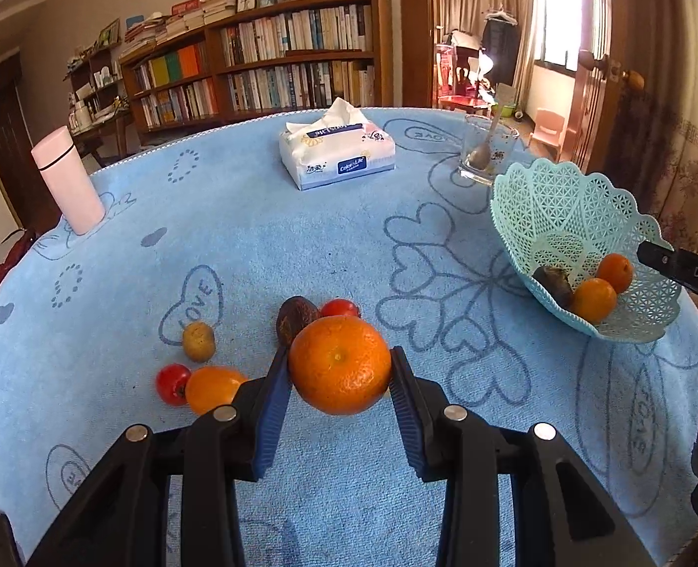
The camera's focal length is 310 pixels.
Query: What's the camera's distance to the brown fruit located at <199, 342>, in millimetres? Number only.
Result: 187
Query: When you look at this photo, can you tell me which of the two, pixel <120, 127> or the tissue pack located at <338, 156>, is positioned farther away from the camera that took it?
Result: pixel <120, 127>
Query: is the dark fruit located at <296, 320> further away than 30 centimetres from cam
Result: no
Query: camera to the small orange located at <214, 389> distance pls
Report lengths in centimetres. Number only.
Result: 15.2
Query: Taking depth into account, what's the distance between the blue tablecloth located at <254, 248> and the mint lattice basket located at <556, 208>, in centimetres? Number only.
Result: 31.9
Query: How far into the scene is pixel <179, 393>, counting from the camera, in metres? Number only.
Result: 0.162
